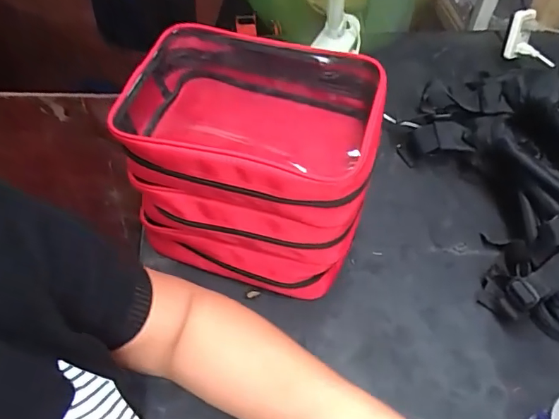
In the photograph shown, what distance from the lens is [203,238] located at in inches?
20.76

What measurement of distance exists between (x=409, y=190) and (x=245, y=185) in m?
0.329

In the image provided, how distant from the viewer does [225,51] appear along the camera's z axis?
1.664ft

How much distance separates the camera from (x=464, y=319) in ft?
1.784

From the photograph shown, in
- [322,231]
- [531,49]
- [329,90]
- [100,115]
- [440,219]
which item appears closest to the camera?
[322,231]

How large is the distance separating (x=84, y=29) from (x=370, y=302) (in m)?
1.419

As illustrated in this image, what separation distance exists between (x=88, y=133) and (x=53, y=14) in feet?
2.273

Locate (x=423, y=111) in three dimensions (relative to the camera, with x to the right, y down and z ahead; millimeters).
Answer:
(204, -139, 672)

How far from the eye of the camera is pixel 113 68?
161.8cm

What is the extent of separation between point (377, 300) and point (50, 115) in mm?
883

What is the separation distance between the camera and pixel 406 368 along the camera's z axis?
1.681 ft

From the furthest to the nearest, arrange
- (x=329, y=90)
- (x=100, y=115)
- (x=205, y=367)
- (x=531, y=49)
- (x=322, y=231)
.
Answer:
(x=100, y=115), (x=531, y=49), (x=329, y=90), (x=322, y=231), (x=205, y=367)

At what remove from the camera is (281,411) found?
1.001 feet

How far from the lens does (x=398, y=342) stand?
526 millimetres

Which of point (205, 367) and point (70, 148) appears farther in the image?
point (70, 148)

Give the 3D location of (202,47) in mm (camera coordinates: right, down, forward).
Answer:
(-84, -176, 514)

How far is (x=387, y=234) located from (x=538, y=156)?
0.663 ft

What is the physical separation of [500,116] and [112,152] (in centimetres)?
85.6

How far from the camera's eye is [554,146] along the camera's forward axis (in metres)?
0.566

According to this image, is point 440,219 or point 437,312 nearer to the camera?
point 437,312

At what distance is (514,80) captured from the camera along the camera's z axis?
0.626 meters

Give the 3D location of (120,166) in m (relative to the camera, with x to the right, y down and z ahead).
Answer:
(-0.387, -0.104, 1.148)

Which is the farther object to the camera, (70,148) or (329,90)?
(70,148)
